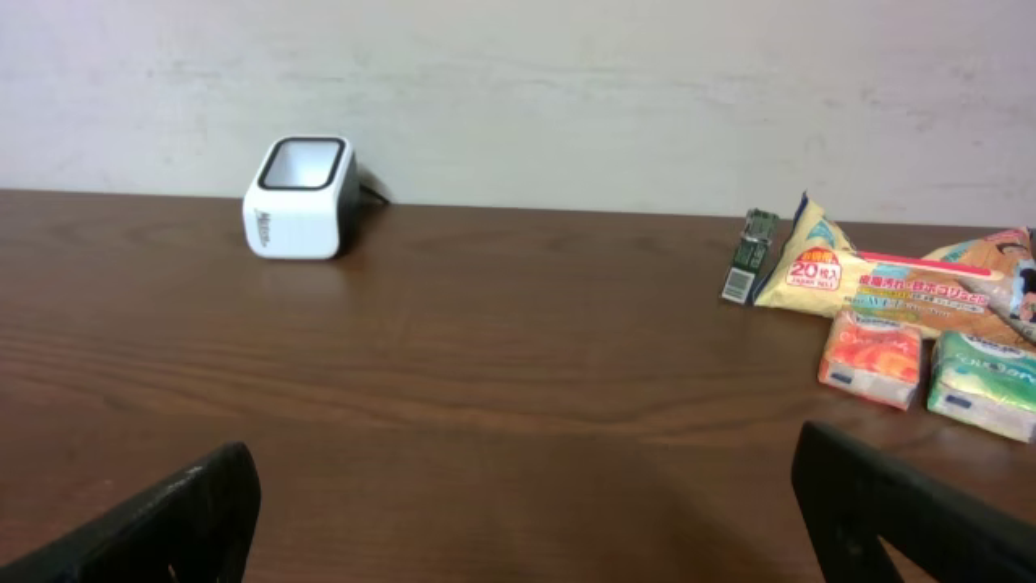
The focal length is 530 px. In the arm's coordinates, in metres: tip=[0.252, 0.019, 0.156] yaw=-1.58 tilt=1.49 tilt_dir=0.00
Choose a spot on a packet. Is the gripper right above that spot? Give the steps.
Packet: at (983, 371)
Spot straight below the gripper: below the picture
Offset right in the picture: about 0.298 m
Offset up in the picture: about 0.202 m
Picture right, in the arm's axes = (cos(yaw), sin(yaw)) = (cos(-1.58), sin(-1.58)) = (-0.009, -1.000)
Picture up, in the arm's axes = (-sin(yaw), cos(yaw)) = (1.000, -0.009)
Move = offset right * picture right + offset up * picture up = 0.298 * (-0.009, -1.000) + 0.202 * (1.000, -0.009) = (0.199, -0.300) m
Goal = tip + move = (0.252, 0.019) + (0.199, -0.300) = (0.451, -0.281) m
Length of the move = sqrt(0.199^2 + (-0.300)^2) = 0.360 m
Lined up (within 0.02 m)? 0.360 >= 0.02, so no
